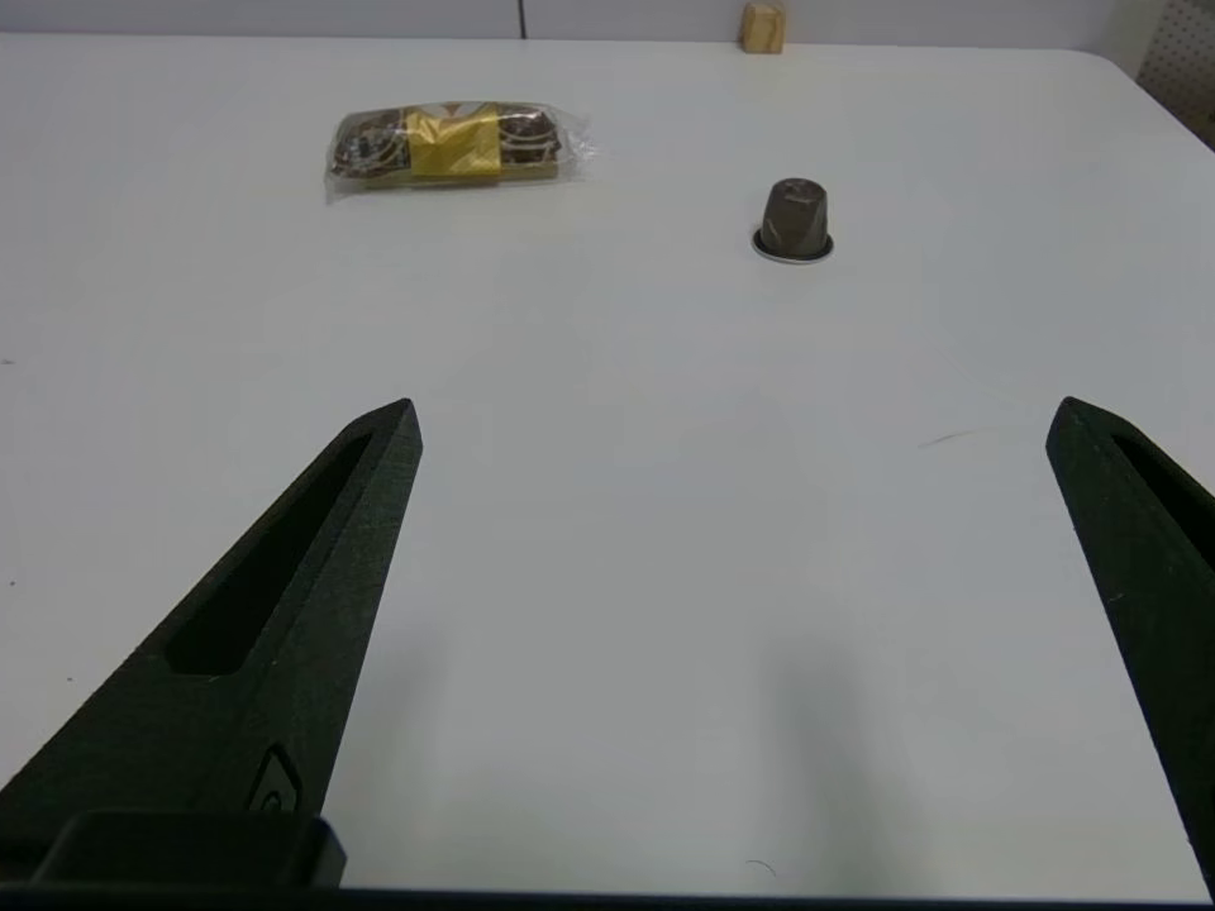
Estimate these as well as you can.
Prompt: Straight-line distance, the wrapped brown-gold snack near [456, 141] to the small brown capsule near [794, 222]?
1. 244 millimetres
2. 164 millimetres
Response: 2

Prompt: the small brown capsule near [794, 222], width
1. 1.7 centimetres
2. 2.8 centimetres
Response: 2

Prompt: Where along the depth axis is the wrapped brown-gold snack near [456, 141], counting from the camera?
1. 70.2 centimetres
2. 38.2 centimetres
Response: 2

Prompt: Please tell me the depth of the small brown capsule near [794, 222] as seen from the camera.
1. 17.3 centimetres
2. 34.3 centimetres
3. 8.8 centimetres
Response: 2

